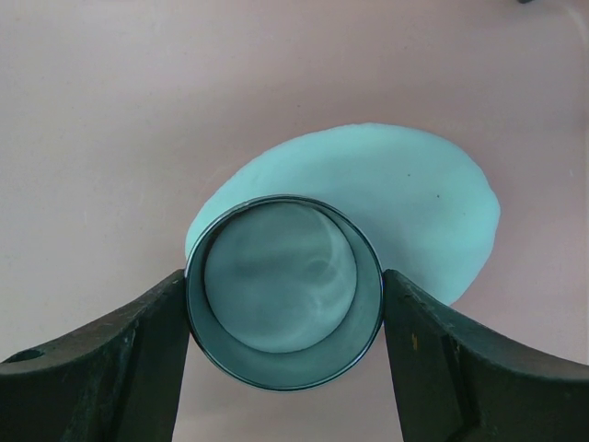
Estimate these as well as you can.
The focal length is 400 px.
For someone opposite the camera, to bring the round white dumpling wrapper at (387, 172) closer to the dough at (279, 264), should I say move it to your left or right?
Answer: right
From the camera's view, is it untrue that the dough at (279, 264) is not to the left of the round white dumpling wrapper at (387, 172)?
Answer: yes
